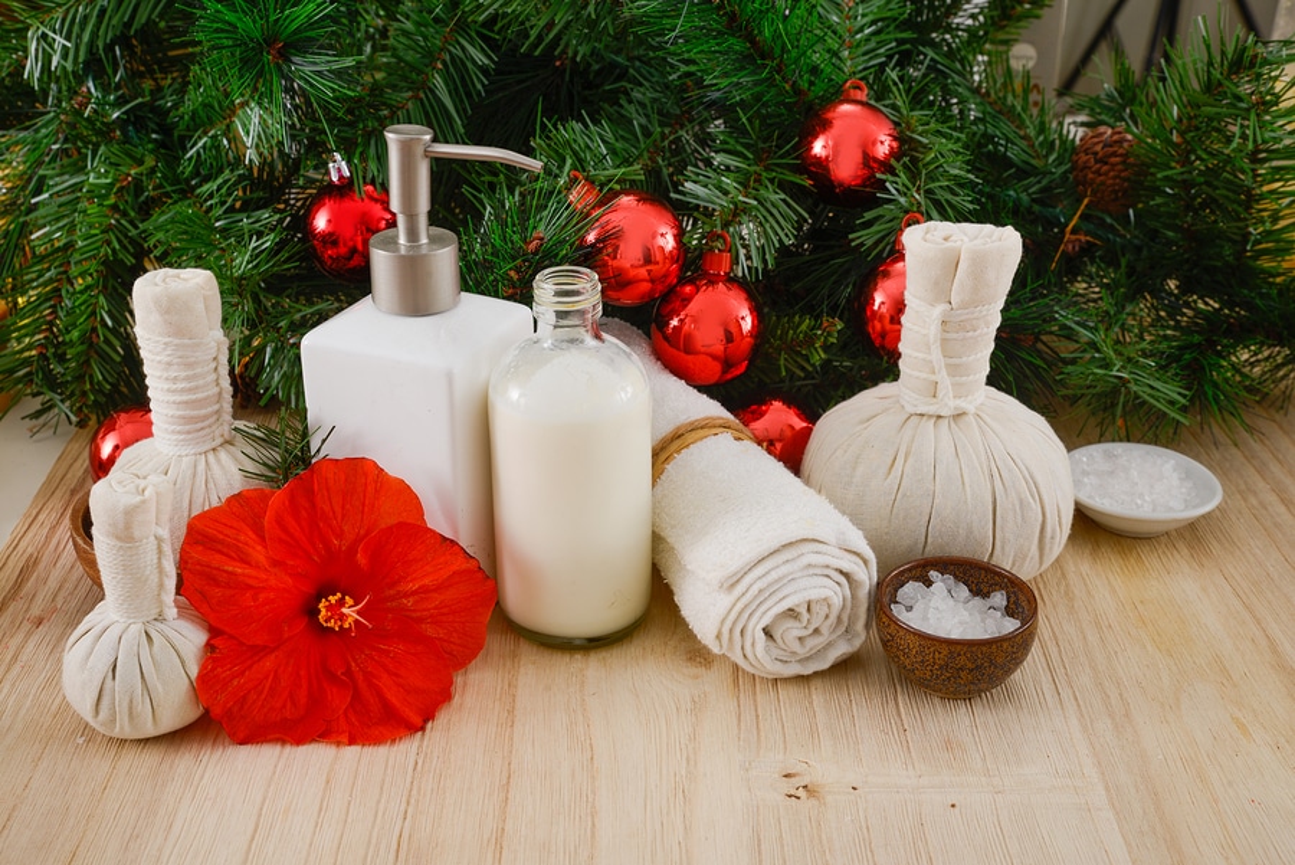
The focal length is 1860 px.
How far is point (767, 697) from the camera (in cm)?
73.9
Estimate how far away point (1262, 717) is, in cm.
72.9
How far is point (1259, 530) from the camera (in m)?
0.853
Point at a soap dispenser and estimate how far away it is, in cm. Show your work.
Location: (417, 354)
Endpoints: (413, 125), (439, 531)
Span in the image = √((439 - 413)² + (531 - 125)²) = 407 px
Actual span ≈ 16.3 cm
Distance from the camera = focal length × actual span / span in the image = 1860 × 16.3 / 407 = 74.5 cm
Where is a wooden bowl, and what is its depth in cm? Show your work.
Location: (957, 652)
Endpoints: (878, 631), (1036, 631)
Span in the image = 1036 - 878 = 158 px
Actual span ≈ 6.1 cm
Distance from the camera = focal length × actual span / span in the image = 1860 × 6.1 / 158 = 71.8 cm
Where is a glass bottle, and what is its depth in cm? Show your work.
Location: (571, 474)
Endpoints: (566, 266), (577, 646)
Span in the image = √((577 - 566)² + (646 - 266)²) = 380 px
Actual span ≈ 15.0 cm
Distance from the camera = focal length × actual span / span in the image = 1860 × 15.0 / 380 = 73.4 cm
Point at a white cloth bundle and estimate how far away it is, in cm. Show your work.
Location: (947, 423)
Endpoints: (944, 225), (950, 553)
Span in the image = √((950 - 944)² + (553 - 225)²) = 328 px
Actual span ≈ 13.5 cm
Distance from the camera = focal length × actual span / span in the image = 1860 × 13.5 / 328 = 76.6 cm
